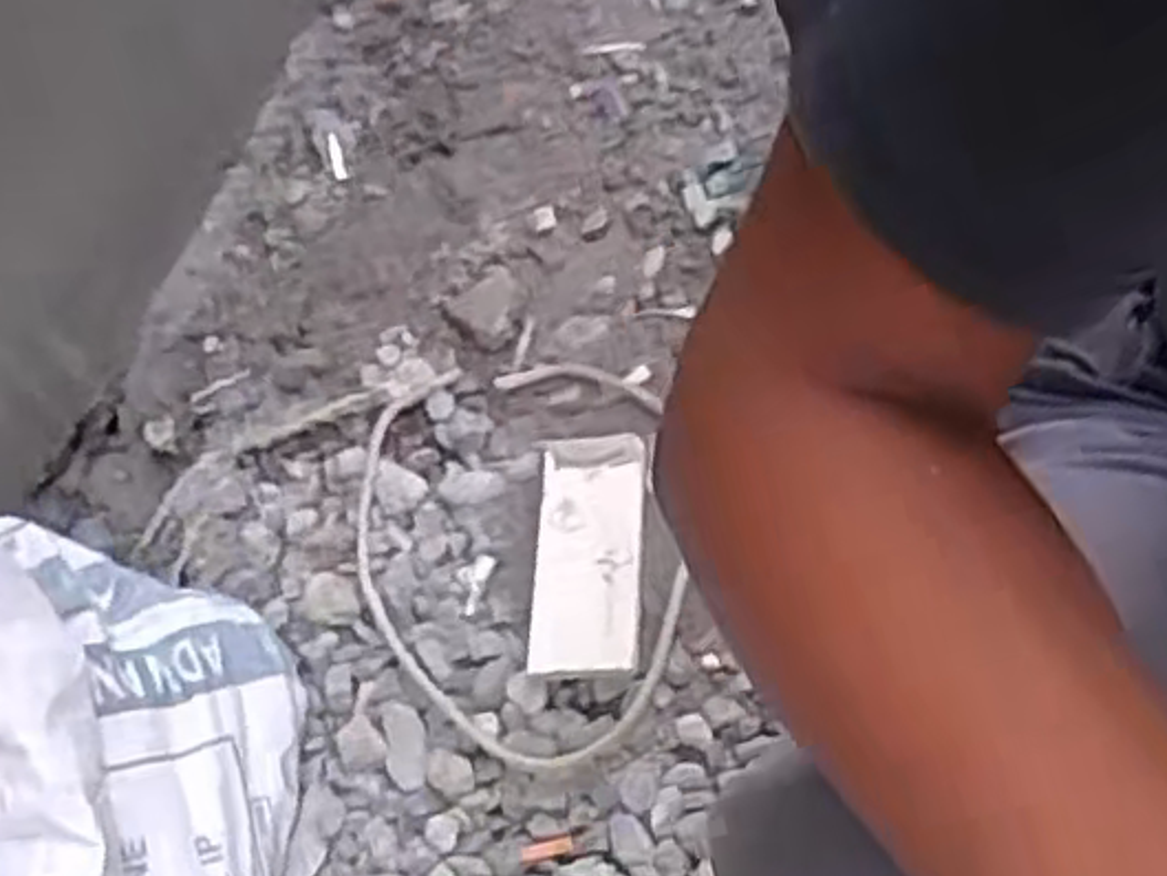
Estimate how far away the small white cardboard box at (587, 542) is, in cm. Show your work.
Edge pixels: (596, 438), (582, 677)
True size ≈ 13.9 cm
Size in the image = sqrt((596 - 582)^2 + (677 - 438)^2) = 239 px
Focal length ≈ 1280 px
Distance from the camera = focal length * true size / size in the image = 1280 * 13.9 / 239 = 74.4 cm
